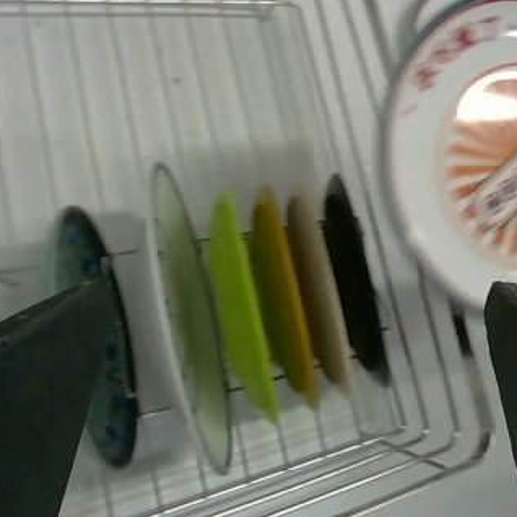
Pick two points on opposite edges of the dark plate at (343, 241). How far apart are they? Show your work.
True size ≈ 12.9 cm
Opposite edges: (330, 181), (376, 377)
Apparent size = √((376 − 330)² + (377 − 181)²) = 201 px
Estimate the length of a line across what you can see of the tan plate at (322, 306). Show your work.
True size ≈ 11.6 cm
Opposite edges: (297, 194), (340, 386)
Apparent size = √((340 − 297)² + (386 − 194)²) = 197 px
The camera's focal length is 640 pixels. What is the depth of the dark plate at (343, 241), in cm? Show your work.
Distance from the camera = focal length × true size / apparent size = 640 × 12.9 / 201 = 41.1 cm
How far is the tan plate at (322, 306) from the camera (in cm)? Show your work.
Distance from the camera = focal length × true size / apparent size = 640 × 11.6 / 197 = 37.7 cm
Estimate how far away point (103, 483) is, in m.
0.404
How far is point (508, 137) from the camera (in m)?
0.342
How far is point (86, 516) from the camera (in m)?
0.396
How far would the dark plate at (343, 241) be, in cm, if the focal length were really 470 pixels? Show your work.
Distance from the camera = focal length × true size / apparent size = 470 × 12.9 / 201 = 30.2 cm
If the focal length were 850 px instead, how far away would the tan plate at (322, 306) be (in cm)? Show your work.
Distance from the camera = focal length × true size / apparent size = 850 × 11.6 / 197 = 50.1 cm
